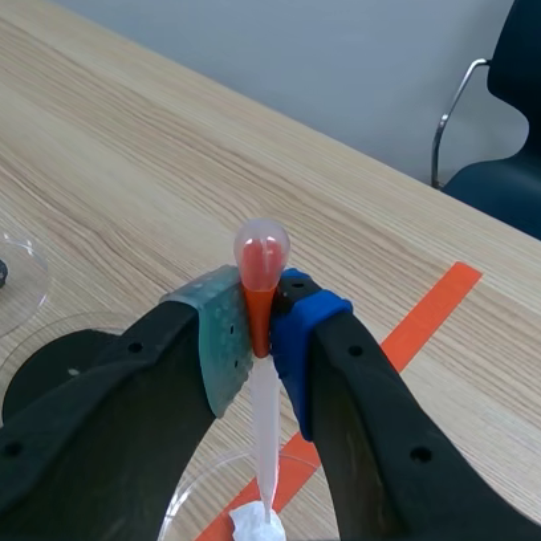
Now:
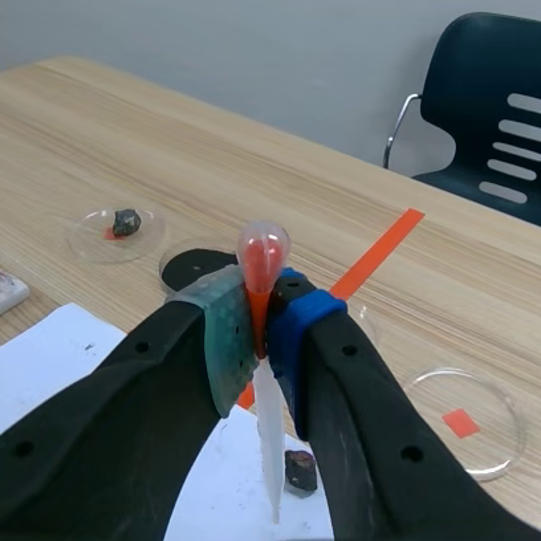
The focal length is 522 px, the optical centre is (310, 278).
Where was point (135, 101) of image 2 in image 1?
[83, 60]
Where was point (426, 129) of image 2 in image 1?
[492, 104]
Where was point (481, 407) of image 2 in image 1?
out of view
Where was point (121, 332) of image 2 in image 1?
out of view
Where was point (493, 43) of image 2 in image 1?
out of view
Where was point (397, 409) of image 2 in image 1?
on the gripper
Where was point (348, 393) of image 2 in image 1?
on the gripper
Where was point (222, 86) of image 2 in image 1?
[238, 40]
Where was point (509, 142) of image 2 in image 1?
out of view
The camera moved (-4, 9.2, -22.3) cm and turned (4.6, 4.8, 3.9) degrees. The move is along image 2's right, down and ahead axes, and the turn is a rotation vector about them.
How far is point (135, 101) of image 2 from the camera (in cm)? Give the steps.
In image 1: (83, 60)
Lens distortion: small
Without the rotation = (83, 60) rotated by (-4.6, -4.8, -3.9) degrees = (23, 117)
Shift in x = 23 - 135 = -112 px
Pixels from centre = 23 - 310 = -287 px
Depth = (focal length * move right - pixels from centre * move ahead) / shift = (522 * (-4) - (-287) * (-22.3)) / (-112) = (-2088 - 6400.1) / (-112) = -8488.1 / (-112) = 75.8 cm
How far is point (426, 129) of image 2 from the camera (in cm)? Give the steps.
In image 1: (492, 104)
Lens distortion: small
Without the rotation = (492, 104) rotated by (-4.6, -4.8, -3.9) degrees = (430, 143)
Shift in y = 143 - 129 = 14 px
Pixels from centre = 143 - 278 = -135 px
Depth = (focal length * move down - pixels from centre * move ahead) / shift = (522 * 9.2 - (-135) * (-22.3)) / 14 = (4802.4 - 3010.5) / 14 = 1791.9 / 14 = 128.0 cm
